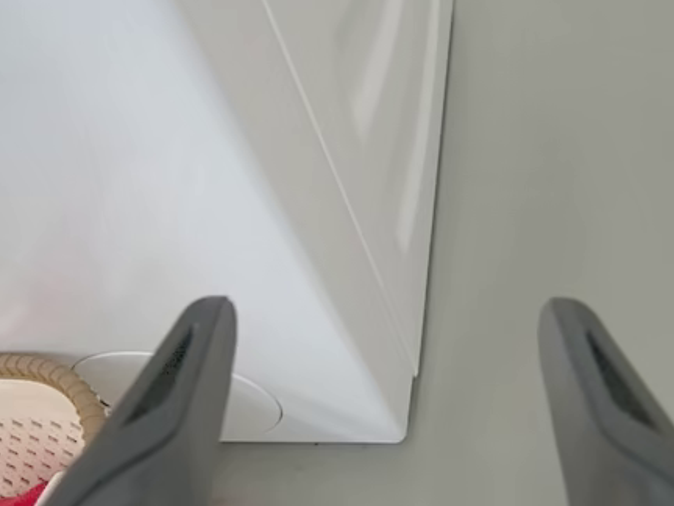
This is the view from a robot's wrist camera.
What's the depth to the spot at column 163, row 261, in mm? A rough figure will do.
299 mm
distance from camera to the spot at column 170, row 256, in mm? A rough figure will do.
296 mm
the depth at the spot at column 500, row 239, in mm? A rough figure will do.
486 mm
Is it the spot at column 442, row 406 or the spot at column 61, row 153 that's closer to the camera?
The spot at column 61, row 153
